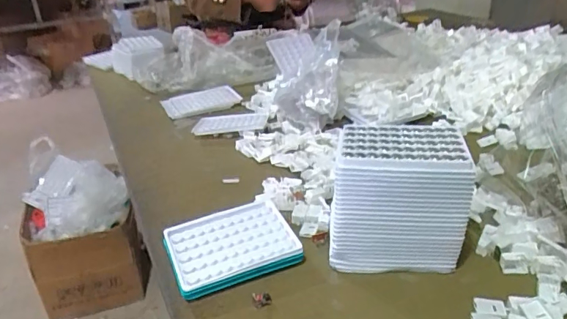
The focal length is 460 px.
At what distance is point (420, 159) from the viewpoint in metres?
0.438

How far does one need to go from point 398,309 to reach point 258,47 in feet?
2.694

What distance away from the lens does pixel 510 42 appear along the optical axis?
2.904ft

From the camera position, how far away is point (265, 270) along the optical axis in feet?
1.581

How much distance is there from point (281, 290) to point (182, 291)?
3.86 inches

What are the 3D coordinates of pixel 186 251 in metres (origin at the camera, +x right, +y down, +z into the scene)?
(-0.104, 0.099, 0.495)

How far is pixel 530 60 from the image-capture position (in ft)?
2.676

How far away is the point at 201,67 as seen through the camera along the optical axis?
1095 millimetres

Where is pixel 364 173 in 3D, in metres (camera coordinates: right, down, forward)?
(0.078, 0.014, 0.448)

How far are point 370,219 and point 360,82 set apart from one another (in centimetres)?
46.9

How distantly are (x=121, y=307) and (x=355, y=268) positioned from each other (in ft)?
3.587

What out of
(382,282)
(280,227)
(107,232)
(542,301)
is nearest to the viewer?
(542,301)

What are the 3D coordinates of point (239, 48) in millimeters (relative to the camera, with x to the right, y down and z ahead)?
(-108, -274, 1141)

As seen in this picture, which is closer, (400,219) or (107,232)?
(400,219)

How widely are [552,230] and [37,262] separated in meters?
1.256

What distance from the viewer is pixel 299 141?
0.746 m

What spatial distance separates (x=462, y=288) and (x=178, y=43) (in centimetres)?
87.1

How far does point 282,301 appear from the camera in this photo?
1.492 feet

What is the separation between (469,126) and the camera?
0.778 meters

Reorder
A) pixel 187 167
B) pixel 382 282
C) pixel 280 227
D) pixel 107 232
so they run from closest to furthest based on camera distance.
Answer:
pixel 382 282 < pixel 280 227 < pixel 187 167 < pixel 107 232

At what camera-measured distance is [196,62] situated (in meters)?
1.082

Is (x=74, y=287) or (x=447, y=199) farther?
(x=74, y=287)

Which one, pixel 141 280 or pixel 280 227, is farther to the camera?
pixel 141 280
